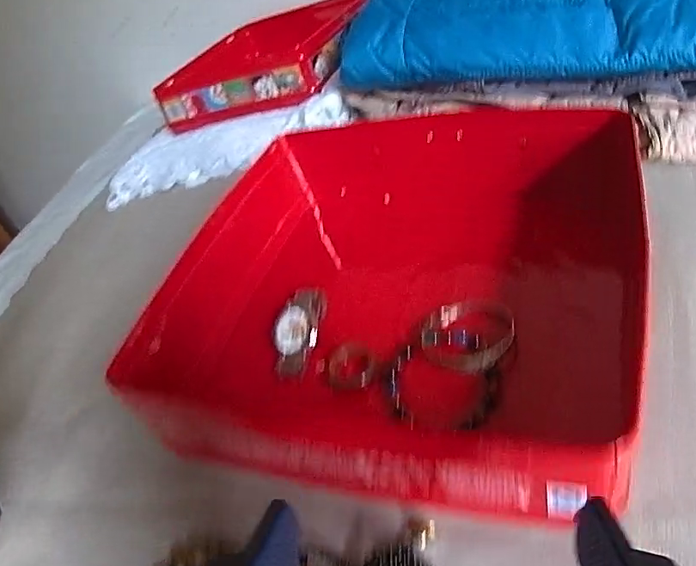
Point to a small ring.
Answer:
(350, 366)

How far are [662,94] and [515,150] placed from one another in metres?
0.14

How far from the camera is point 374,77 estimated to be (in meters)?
0.45

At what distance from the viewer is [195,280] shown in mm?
317

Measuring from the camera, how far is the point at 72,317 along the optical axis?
455mm

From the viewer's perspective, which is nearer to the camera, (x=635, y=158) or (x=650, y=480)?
(x=650, y=480)

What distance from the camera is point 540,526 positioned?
18.8 centimetres

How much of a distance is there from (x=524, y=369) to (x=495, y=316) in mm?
41

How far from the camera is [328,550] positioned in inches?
8.45

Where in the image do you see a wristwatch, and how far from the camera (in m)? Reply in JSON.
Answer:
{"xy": [294, 329], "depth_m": 0.305}

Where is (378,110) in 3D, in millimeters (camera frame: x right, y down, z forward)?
(25, -166, 488)

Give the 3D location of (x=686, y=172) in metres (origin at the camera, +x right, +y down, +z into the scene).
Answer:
(0.231, -0.088, 0.312)

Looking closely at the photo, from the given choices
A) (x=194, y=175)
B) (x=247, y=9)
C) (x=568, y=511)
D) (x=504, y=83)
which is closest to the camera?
(x=568, y=511)

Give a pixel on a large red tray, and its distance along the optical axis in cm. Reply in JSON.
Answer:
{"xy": [401, 471], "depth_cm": 19.0}

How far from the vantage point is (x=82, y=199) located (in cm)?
69.8

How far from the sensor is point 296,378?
0.30m

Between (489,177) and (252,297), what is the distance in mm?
182

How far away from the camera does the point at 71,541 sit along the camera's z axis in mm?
270

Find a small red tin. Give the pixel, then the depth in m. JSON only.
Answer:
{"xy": [257, 70], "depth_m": 0.542}

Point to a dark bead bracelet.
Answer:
(441,390)

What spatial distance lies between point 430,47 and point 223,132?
0.786 feet

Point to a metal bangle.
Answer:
(468,334)

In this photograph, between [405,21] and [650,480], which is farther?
[405,21]
